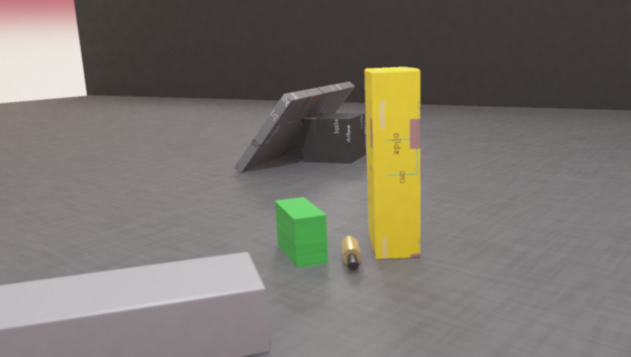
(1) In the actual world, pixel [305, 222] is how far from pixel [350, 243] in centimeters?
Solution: 3 centimeters
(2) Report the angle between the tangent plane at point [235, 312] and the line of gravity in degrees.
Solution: 0°
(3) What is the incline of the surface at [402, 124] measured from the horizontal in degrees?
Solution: 90°
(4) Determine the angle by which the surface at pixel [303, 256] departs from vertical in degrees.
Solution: 0°
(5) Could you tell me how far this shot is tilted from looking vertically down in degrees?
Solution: 77°
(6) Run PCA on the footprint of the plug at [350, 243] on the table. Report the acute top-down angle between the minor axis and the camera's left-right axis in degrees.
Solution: 0°
